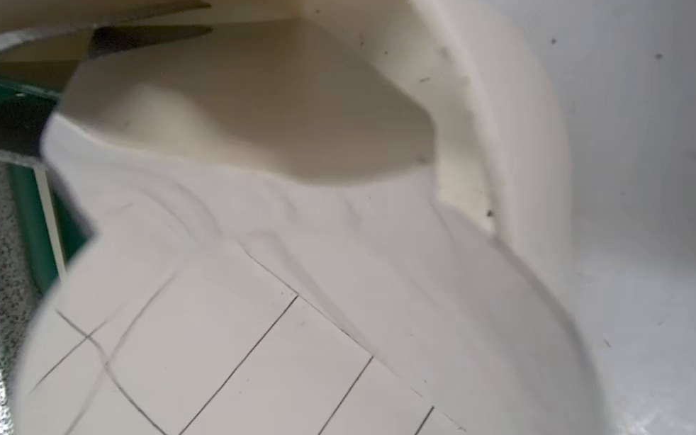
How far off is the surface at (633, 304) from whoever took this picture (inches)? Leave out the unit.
4.8
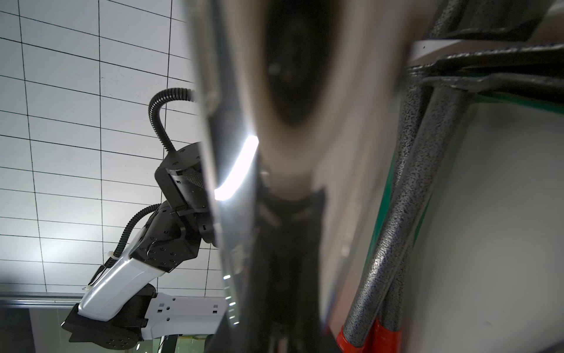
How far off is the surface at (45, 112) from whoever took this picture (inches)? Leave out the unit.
20.8
